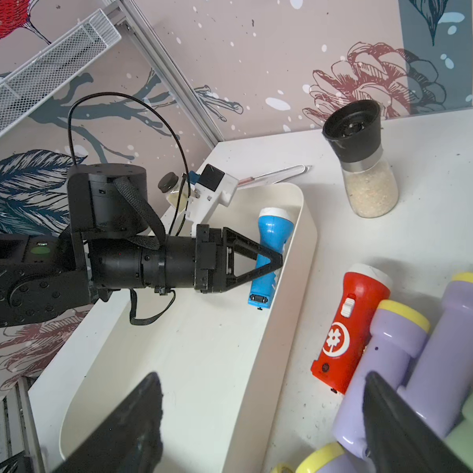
Q: A tight bounding box around the blue flashlight at [273, 229] must grow to also include the black-capped grinder jar at [365, 172]. Which side edge has to be pushed outward, the right or left one?
A. left
B. right
A: B. right
Q: If the robot grabbed at the view's centre and missed the black-capped grinder jar at [365, 172], which way should the next attempt move, right or left?
A. right
B. left
A: A. right
